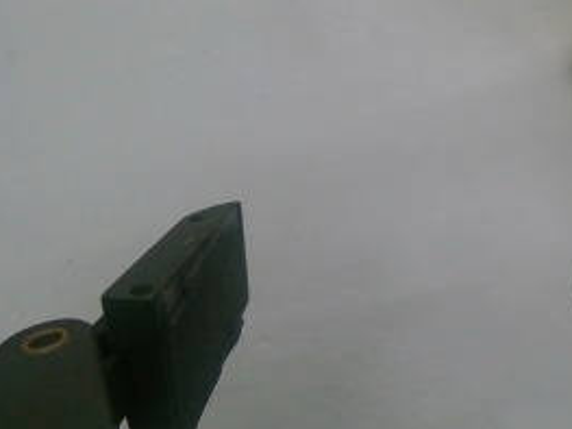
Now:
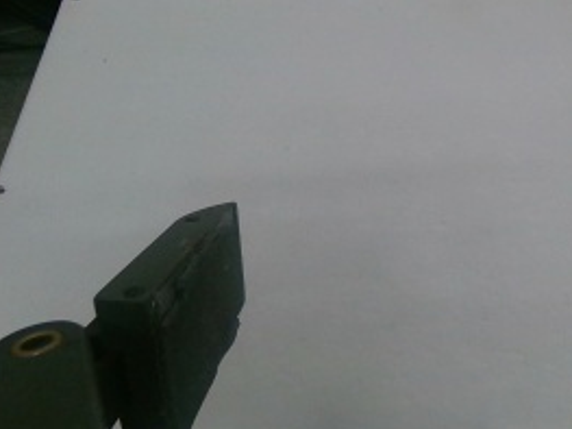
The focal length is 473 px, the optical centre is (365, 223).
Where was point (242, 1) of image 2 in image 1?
[30, 55]
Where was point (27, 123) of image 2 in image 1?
out of view
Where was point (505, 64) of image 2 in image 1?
[351, 107]
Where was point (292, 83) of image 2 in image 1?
[86, 165]
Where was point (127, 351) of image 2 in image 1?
on the gripper
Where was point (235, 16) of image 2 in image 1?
[19, 77]
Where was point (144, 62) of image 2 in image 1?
out of view
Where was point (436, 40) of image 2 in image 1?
[270, 84]
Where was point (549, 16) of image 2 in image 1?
[403, 39]
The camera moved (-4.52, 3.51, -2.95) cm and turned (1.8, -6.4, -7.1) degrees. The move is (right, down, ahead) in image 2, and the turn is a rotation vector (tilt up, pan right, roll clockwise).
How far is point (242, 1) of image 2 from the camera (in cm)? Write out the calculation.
Same point in image 1: (30, 55)
Lens distortion: small
With the camera's turn undone = (30, 55) rotated by (-1.8, 6.4, 7.1) degrees = (127, 48)
Disparity in x = 127 - 242 = -115 px
Pixels from centre = 127 - 365 = -238 px
Depth = (focal length × move right - pixels from centre × move ahead) / disparity = (473 × (-4.52) - (-238) × (-2.95)) / (-115) = (-2137.96 - 702.1) / (-115) = -2840.06 / (-115) = 24.7 cm
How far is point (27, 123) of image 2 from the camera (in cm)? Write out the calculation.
Same point in image 1: out of view, so can't triangulate
Depth ≈ 18.5 cm
